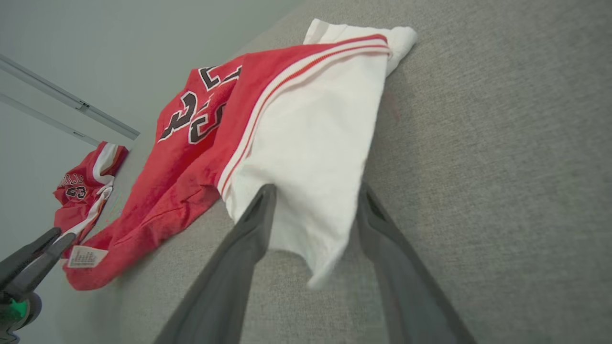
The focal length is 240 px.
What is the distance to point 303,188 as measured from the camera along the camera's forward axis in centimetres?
10.8

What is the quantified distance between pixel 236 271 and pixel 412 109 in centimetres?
13.4

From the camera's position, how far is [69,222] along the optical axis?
463mm

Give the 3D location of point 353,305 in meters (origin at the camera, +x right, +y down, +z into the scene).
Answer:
(0.025, 0.072, 0.126)

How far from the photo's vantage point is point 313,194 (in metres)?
0.105

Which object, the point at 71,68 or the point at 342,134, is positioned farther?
the point at 71,68

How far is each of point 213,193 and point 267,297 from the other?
10.5 centimetres

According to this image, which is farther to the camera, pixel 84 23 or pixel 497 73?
pixel 84 23

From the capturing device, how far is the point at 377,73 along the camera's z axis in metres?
0.126

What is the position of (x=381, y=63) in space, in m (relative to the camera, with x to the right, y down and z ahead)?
(0.042, -0.060, 0.130)

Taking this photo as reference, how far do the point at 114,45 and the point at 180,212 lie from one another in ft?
2.687

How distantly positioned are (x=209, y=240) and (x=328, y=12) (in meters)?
0.273

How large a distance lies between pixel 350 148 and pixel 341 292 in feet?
0.267

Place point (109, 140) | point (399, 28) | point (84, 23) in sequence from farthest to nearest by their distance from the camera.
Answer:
point (109, 140) → point (84, 23) → point (399, 28)

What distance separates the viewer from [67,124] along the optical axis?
862 mm

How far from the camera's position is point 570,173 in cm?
9.4

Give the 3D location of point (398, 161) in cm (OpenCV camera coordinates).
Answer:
(5.4, -0.6, 13.8)

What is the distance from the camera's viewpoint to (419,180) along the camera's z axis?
12.8 cm

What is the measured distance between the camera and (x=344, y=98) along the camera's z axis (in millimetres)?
124

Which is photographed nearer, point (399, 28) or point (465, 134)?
point (465, 134)

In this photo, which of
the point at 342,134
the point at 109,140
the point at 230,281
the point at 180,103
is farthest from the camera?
the point at 109,140

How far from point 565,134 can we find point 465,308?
89 mm

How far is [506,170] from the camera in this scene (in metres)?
0.107
